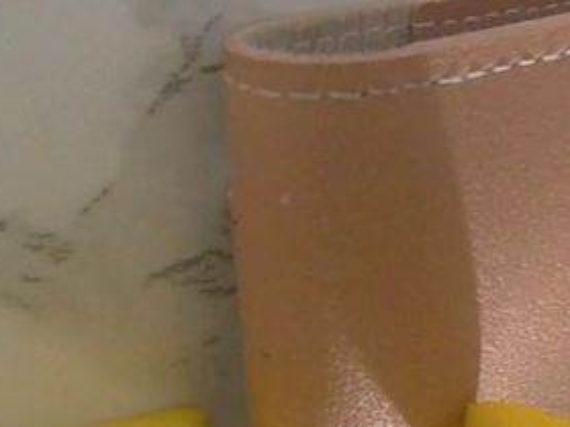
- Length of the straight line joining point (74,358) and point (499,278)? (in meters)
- 0.044 metres
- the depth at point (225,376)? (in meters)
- 0.090 metres
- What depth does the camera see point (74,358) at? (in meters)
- 0.079 metres
